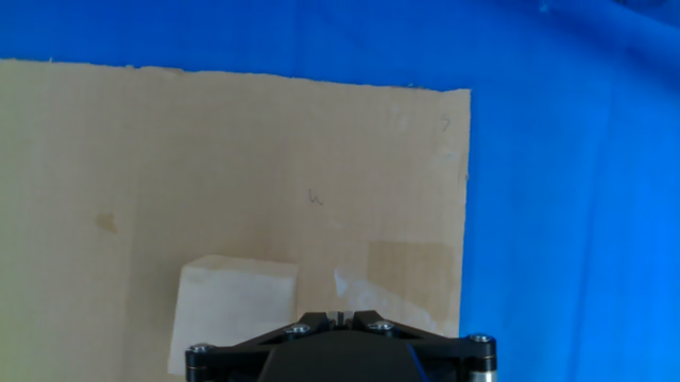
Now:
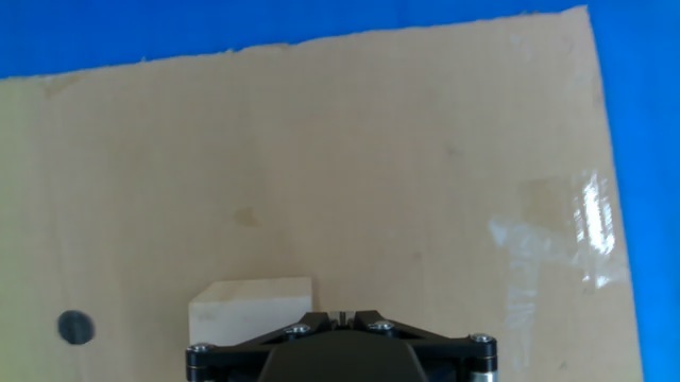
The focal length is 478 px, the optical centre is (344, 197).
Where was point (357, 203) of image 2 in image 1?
[218, 227]
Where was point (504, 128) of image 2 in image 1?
[367, 187]
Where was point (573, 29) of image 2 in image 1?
[452, 108]
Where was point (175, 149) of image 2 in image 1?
[61, 144]
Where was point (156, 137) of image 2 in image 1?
[46, 130]
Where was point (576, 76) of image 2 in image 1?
[444, 153]
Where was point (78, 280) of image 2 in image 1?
out of view
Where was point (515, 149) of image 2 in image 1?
[374, 208]
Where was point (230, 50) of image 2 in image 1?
[129, 66]
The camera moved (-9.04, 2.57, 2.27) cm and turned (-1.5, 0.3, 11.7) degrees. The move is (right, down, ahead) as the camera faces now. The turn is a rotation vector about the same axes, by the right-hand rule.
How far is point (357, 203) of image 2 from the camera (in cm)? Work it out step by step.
Same point in image 1: (218, 227)
Lens distortion: small
Corrected for the turn = (218, 227) rotated by (1.5, -0.3, -11.7) degrees = (223, 240)
Disparity in x = 223 - 357 = -134 px
Pixels from centre = 223 - 344 = -121 px
Depth = (focal length × move right - pixels from centre × move ahead) / disparity = (478 × (-9.04) - (-121) × 2.27) / (-134) = (-4321.12 - (-274.67)) / (-134) = -4046.45 / (-134) = 30.2 cm
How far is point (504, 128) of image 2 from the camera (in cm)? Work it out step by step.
Same point in image 1: (367, 187)
Lens distortion: small
Corrected for the turn = (367, 187) rotated by (1.5, -0.3, -11.7) degrees = (361, 170)
Disparity in x = 361 - 504 = -143 px
Pixels from centre = 361 - 344 = 17 px
Depth = (focal length × move right - pixels from centre × move ahead) / disparity = (478 × (-9.04) - 17 × 2.27) / (-143) = (-4321.12 - 38.59) / (-143) = -4359.71 / (-143) = 30.5 cm
